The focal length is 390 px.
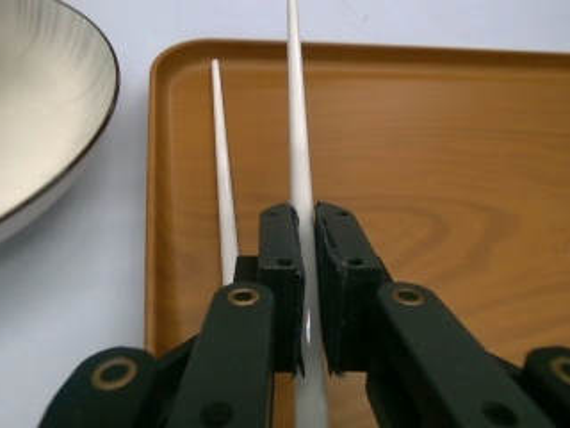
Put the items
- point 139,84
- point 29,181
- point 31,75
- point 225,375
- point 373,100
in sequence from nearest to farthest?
point 225,375 < point 29,181 < point 31,75 < point 139,84 < point 373,100

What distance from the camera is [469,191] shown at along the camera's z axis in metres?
0.18

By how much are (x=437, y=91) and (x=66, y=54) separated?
20.1 cm

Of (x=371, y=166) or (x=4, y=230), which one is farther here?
(x=371, y=166)

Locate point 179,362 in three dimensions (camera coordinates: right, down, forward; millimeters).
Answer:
(-18, 25, 65)

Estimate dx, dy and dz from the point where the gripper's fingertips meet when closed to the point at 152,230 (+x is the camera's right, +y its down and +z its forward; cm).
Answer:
(-4.8, -0.1, 1.4)

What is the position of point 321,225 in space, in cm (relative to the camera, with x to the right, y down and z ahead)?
(0.9, 0.3, 9.6)

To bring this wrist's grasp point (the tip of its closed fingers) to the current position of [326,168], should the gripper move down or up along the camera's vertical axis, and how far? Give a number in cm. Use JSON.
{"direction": "up", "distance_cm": 2.7}

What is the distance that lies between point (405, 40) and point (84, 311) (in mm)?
261

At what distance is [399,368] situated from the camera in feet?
0.21

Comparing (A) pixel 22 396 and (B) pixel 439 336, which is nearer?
(B) pixel 439 336

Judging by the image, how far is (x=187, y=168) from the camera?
160 mm

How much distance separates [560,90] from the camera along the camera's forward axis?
261 mm

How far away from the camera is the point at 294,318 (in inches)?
3.11

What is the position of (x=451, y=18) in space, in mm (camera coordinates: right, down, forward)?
(131, -155, 311)

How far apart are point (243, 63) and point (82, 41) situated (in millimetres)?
82

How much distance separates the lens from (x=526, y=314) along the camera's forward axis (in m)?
0.15

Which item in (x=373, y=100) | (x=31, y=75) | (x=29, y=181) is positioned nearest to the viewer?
(x=29, y=181)

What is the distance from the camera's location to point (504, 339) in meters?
0.14

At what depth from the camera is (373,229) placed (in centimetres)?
15.9

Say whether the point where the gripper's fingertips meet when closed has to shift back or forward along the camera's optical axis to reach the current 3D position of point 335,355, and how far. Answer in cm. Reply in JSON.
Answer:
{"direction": "back", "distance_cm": 3.3}

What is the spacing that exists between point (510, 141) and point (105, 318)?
0.21m

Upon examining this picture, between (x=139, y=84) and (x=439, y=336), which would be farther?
(x=139, y=84)

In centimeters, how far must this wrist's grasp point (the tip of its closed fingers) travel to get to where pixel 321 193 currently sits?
5.6

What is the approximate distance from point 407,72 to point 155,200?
0.18 m

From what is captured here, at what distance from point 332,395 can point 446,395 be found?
5.6 centimetres

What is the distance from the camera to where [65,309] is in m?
0.12
